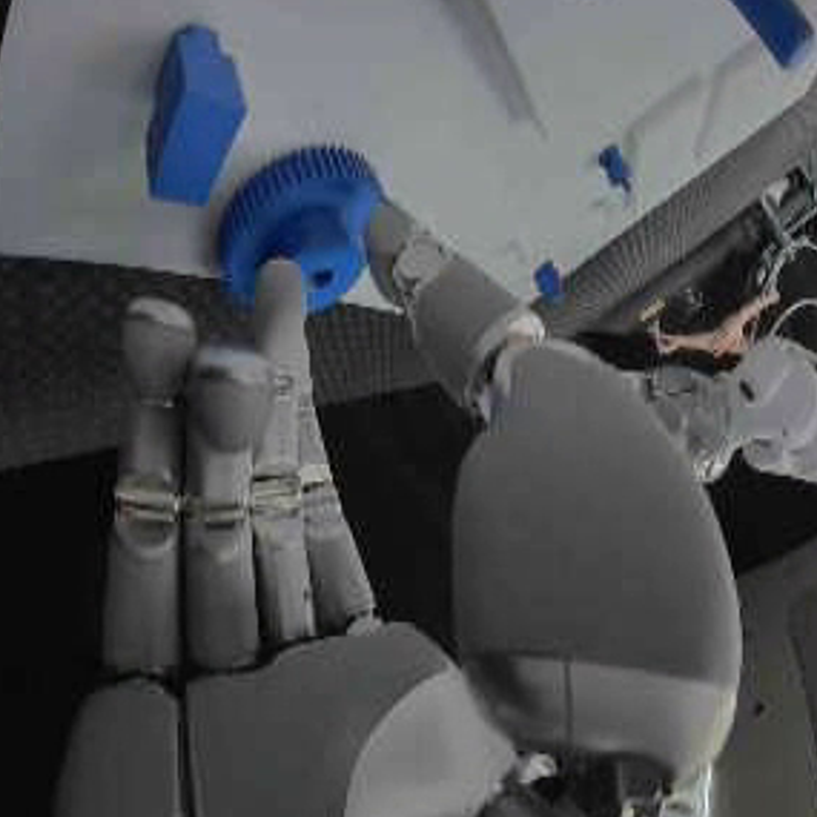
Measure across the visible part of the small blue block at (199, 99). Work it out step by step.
Real span ≈ 3.0 cm
Edge pixels: (181, 205), (211, 33)
Span in pixels = sqrt((211 - 181)^2 + (205 - 33)^2) = 175 px
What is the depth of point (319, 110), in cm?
9.5
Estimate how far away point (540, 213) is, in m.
0.208
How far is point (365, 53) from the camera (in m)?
0.085
